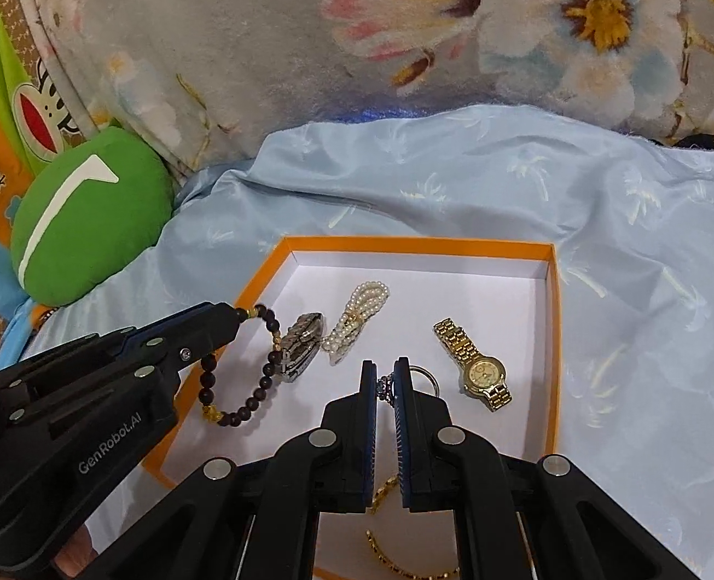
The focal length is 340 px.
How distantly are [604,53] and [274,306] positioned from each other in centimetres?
37.2

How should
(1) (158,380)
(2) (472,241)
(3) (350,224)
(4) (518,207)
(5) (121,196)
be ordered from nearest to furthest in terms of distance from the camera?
1. (1) (158,380)
2. (2) (472,241)
3. (4) (518,207)
4. (3) (350,224)
5. (5) (121,196)

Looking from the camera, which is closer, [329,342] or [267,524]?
[267,524]

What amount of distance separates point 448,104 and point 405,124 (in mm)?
57

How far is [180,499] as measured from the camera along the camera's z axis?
0.055 meters

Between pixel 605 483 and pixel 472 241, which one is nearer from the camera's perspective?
pixel 605 483

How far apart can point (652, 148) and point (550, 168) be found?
0.123 meters

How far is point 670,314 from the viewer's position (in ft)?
0.457

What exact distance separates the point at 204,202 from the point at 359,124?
9.75 inches

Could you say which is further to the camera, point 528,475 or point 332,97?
point 332,97

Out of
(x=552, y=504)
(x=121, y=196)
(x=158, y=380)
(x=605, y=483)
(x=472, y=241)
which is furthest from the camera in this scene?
(x=121, y=196)

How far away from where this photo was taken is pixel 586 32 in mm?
178

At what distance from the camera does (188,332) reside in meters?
0.126

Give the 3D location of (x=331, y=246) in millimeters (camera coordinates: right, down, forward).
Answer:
(-20, -33, 259)

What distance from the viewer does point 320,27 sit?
0.264 m

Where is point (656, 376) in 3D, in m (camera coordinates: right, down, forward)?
(0.162, 0.048, 0.127)

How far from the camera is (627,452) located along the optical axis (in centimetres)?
11.2

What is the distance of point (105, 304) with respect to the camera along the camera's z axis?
35.1 cm

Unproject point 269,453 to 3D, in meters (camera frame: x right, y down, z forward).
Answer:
(-0.053, 0.095, 0.177)

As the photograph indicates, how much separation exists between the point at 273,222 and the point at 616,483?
1.160 ft

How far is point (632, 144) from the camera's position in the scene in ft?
0.648

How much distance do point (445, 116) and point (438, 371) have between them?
23.6 cm

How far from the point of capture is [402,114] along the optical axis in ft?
1.061
